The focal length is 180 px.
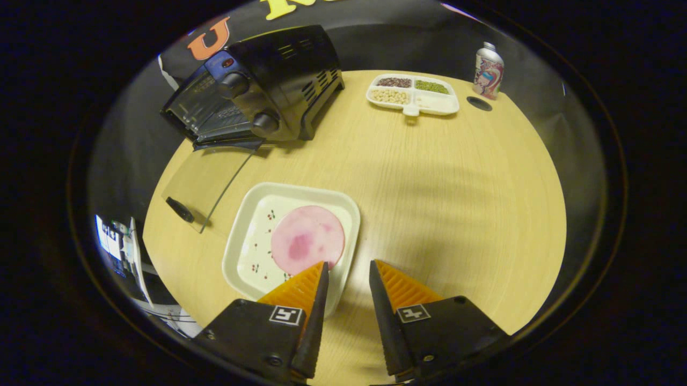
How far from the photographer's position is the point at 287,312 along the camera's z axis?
62 millimetres

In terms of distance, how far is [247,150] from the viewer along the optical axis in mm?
261

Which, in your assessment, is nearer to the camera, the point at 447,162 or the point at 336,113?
the point at 447,162

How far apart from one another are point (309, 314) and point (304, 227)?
10.6cm

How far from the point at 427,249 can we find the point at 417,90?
282mm

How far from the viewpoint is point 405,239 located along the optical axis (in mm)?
146

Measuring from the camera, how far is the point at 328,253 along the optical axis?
150 mm

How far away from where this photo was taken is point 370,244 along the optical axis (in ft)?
0.50

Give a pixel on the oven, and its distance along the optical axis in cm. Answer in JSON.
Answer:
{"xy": [263, 86], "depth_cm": 12.1}

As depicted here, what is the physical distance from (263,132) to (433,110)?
0.23 m

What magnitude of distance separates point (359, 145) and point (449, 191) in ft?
0.41

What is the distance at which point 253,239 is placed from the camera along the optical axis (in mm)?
177

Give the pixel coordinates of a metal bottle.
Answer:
[487,64]

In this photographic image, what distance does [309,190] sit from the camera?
17.5 cm

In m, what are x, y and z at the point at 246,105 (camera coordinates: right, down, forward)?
(-0.112, -0.120, 0.145)

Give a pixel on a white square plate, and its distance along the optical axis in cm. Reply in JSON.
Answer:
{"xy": [257, 225], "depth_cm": 18.5}

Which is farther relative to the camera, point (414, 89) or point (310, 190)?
point (414, 89)

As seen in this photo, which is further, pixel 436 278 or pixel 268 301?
pixel 436 278

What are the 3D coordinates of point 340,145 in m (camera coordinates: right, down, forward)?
(-0.005, -0.076, 0.214)

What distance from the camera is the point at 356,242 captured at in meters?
0.14
